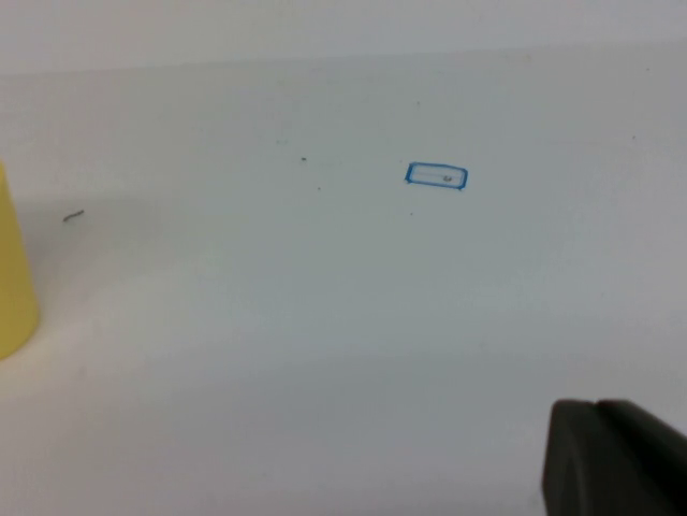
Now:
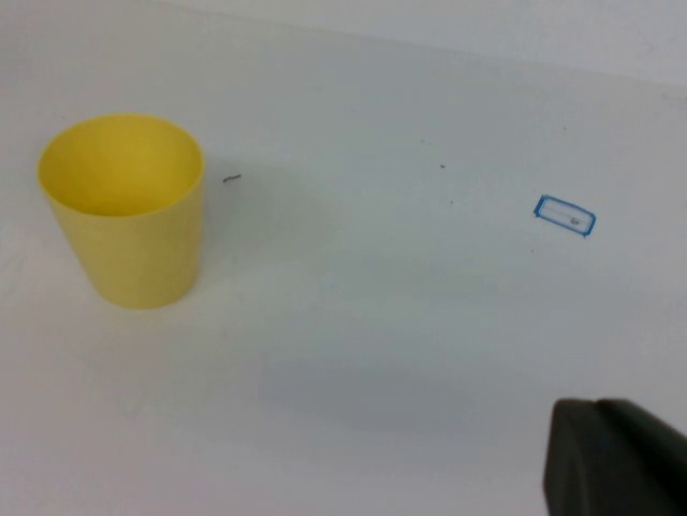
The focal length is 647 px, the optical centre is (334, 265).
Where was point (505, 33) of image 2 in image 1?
[340, 32]
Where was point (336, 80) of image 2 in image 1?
[178, 105]
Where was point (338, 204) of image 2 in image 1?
[197, 216]
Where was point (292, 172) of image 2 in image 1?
[141, 196]
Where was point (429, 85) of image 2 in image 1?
[276, 92]
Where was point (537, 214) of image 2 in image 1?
[408, 180]
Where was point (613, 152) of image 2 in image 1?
[470, 112]
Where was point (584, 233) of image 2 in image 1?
[459, 187]
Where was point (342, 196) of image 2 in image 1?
[200, 207]
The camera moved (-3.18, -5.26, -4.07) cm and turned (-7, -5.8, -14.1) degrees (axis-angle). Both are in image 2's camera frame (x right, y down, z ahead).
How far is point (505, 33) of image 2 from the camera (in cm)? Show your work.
Match in image 1: (340, 32)
Lens distortion: small
With the camera's turn undone = (340, 32) rotated by (7, 5.8, 14.1) degrees = (478, -47)
Disparity in y = -47 - 33 = -80 px
Pixels from centre = -47 - 265 = -312 px
Depth = (focal length × move down - pixels from centre × move ahead) / disparity = (647 × (-5.26) - (-312) × (-4.07)) / (-80) = (-3403.22 - 1269.84) / (-80) = -4673.06 / (-80) = 58.4 cm
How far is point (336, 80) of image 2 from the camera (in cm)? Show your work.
Match in image 1: (178, 105)
Lens distortion: small
With the camera's turn undone = (178, 105) rotated by (7, 5.8, 14.1) degrees = (295, -4)
Disparity in y = -4 - 80 = -84 px
Pixels from centre = -4 - 265 = -269 px
Depth = (focal length × move down - pixels from centre × move ahead) / disparity = (647 × (-5.26) - (-269) × (-4.07)) / (-84) = (-3403.22 - 1094.83) / (-84) = -4498.05 / (-84) = 53.5 cm
